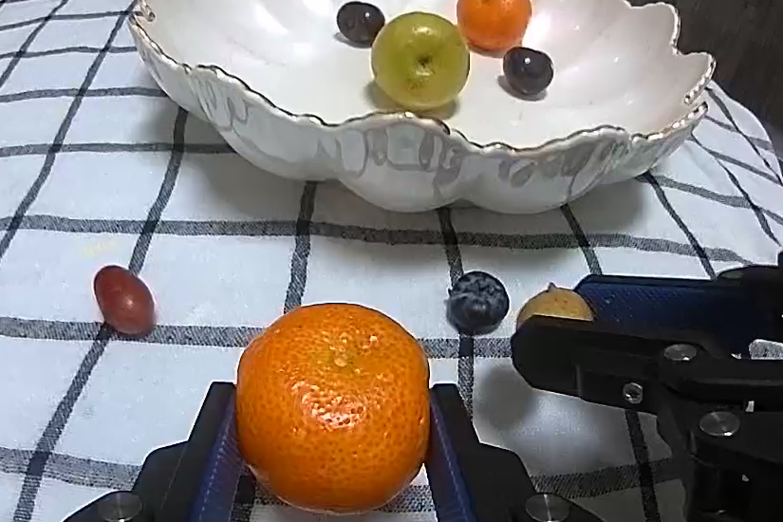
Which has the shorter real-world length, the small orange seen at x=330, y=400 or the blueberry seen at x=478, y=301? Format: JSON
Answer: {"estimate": "blueberry"}
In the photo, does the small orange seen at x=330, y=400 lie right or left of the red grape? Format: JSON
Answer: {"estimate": "right"}
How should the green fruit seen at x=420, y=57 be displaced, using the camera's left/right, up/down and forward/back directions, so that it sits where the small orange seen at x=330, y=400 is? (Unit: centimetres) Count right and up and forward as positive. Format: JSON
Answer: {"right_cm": -4.1, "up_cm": -11.6, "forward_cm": -15.1}
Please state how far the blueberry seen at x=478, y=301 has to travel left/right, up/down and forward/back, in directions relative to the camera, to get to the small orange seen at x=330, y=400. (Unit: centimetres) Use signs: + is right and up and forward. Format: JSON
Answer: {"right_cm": -5.0, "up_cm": -1.0, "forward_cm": -8.9}
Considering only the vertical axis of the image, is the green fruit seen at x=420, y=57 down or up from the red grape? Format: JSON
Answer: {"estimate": "up"}
